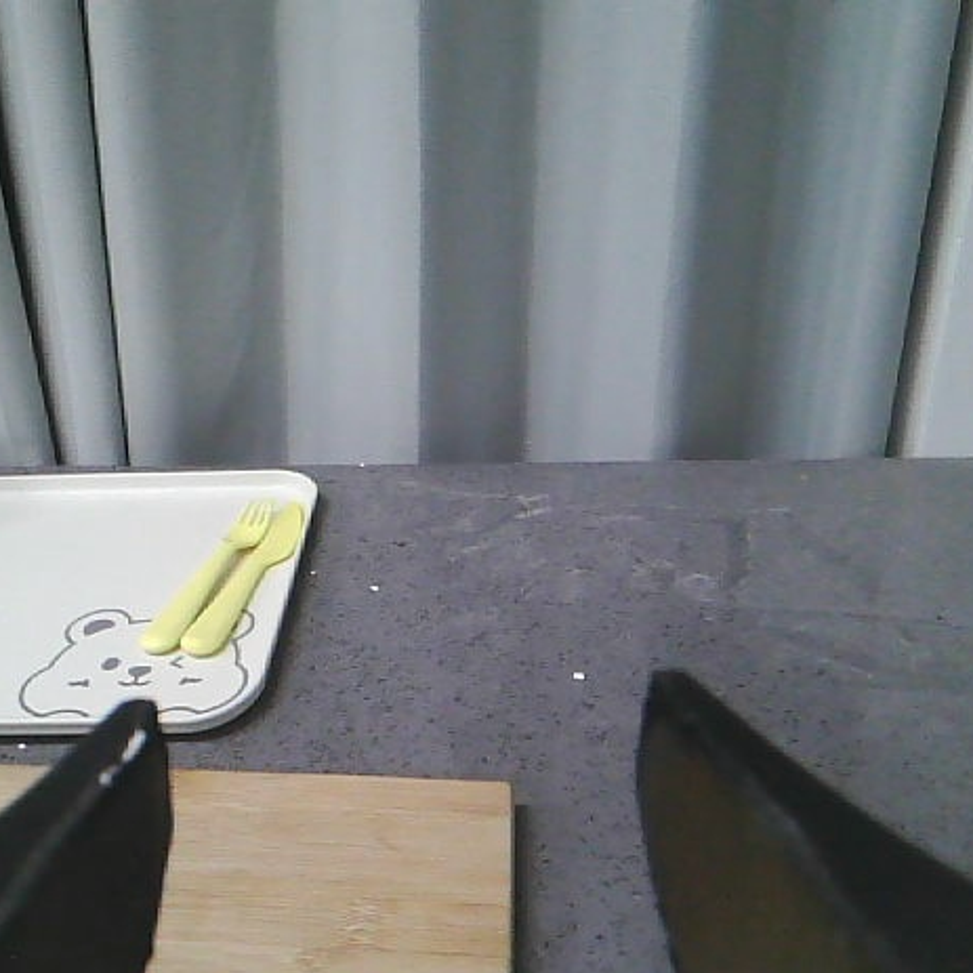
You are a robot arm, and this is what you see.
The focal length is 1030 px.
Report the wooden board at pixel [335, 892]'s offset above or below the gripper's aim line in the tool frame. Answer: 0.204m down
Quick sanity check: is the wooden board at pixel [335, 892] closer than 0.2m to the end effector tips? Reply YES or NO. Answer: NO
